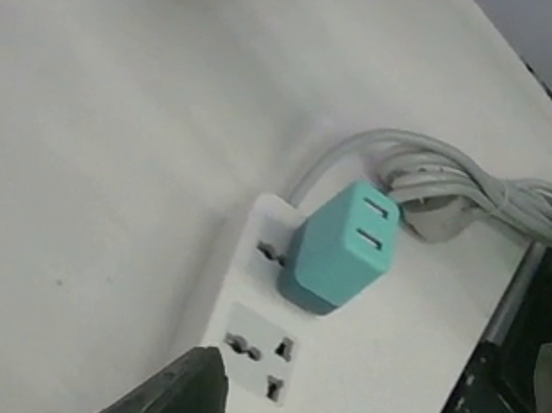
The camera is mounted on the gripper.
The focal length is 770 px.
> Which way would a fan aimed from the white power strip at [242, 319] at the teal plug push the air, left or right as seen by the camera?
Right
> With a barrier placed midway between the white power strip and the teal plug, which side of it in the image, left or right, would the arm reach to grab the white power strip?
Left
